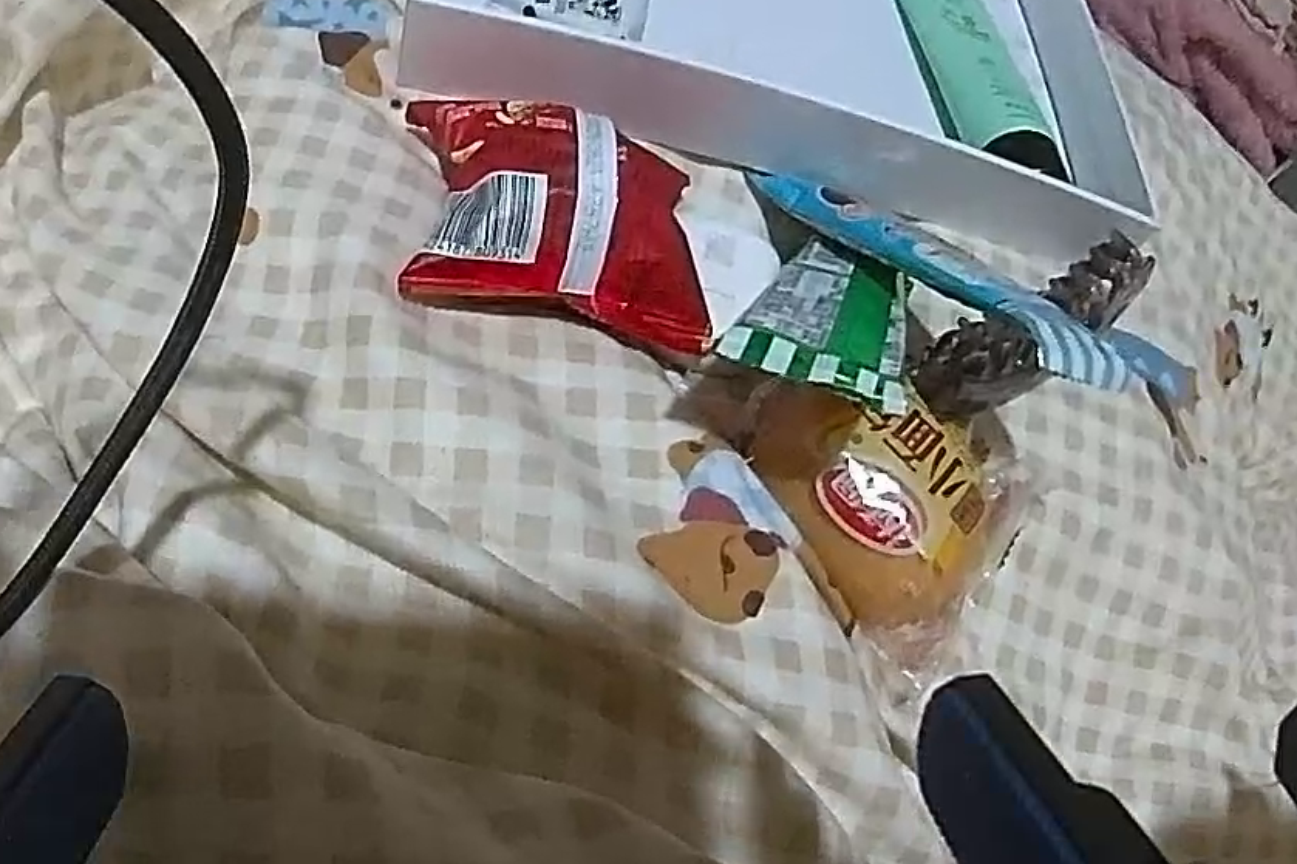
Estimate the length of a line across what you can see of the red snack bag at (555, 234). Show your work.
Real size ≈ 5.5 cm
Edges: (536, 316), (585, 115)
Size in the image = sqrt((585 - 536)^2 + (316 - 115)^2) = 207 px
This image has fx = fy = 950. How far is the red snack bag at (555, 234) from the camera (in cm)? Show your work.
Depth = focal length * real size / size in the image = 950 * 5.5 / 207 = 25.2 cm
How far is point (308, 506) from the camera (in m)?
0.189
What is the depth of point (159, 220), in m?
0.238
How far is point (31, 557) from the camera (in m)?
0.145
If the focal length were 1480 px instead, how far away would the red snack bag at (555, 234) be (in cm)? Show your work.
Depth = focal length * real size / size in the image = 1480 * 5.5 / 207 = 39.3 cm
